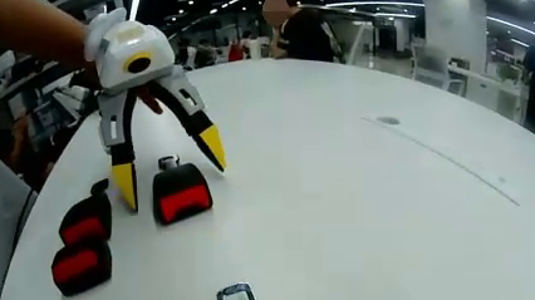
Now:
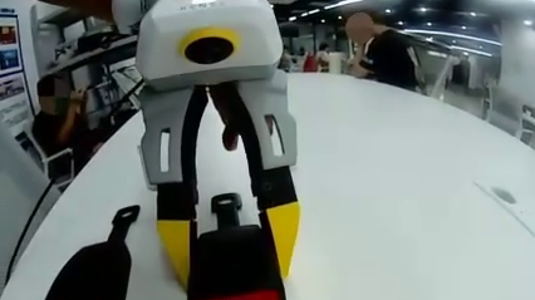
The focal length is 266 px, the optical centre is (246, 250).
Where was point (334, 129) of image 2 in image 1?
[247, 103]
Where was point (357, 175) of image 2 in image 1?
[260, 128]
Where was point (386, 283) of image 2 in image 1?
[275, 175]
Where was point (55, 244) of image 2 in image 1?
[49, 219]
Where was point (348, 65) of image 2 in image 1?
[270, 48]
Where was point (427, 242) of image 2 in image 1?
[308, 153]
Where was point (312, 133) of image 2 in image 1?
[228, 109]
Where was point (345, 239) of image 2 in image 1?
[248, 161]
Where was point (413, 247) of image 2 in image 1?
[296, 157]
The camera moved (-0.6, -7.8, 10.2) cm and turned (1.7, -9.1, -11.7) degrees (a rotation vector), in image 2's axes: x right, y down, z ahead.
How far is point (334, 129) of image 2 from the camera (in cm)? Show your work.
Same point in image 1: (247, 103)
Lens distortion: too large to triangulate
Depth ~ 39.2 cm
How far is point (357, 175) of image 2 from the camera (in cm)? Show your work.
Same point in image 1: (260, 128)
Lens distortion: too large to triangulate
Depth ~ 26.5 cm
